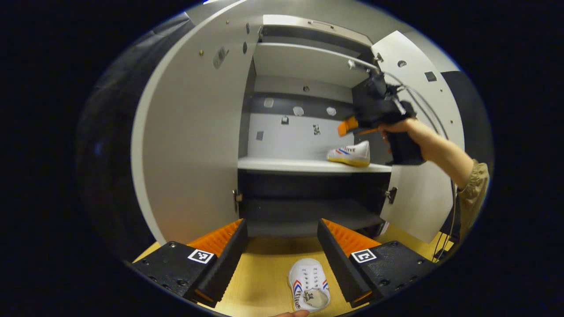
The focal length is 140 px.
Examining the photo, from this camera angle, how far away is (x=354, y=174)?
1.871 ft

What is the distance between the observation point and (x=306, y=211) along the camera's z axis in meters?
0.45

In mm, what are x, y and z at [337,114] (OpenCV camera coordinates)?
(255, -232, 583)

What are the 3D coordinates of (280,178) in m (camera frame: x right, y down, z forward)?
(-0.004, 0.090, 0.579)

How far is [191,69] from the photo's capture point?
8.5 centimetres

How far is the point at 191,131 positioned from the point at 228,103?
120 mm

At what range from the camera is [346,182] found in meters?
0.60

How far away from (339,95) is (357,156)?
433 millimetres

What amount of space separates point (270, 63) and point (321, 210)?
0.67m

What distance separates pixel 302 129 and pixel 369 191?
1.308 feet

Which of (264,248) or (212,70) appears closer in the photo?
(212,70)

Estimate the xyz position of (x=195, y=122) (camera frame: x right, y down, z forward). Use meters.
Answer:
(-0.091, -0.044, 0.125)

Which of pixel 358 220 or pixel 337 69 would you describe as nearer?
pixel 358 220

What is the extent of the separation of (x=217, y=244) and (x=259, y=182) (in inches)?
19.20

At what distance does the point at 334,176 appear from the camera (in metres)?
0.60

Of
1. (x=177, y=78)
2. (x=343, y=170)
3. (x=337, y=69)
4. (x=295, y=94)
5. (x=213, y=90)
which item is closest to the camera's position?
(x=177, y=78)

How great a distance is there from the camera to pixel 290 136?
1.918 ft

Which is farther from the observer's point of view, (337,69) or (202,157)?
(337,69)

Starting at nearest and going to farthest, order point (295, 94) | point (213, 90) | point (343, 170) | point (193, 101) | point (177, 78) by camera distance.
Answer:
point (177, 78) < point (193, 101) < point (213, 90) < point (343, 170) < point (295, 94)

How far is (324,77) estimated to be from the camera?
0.52m

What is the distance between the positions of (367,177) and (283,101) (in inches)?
19.55

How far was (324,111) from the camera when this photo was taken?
1.898ft

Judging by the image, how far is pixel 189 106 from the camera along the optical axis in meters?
0.11
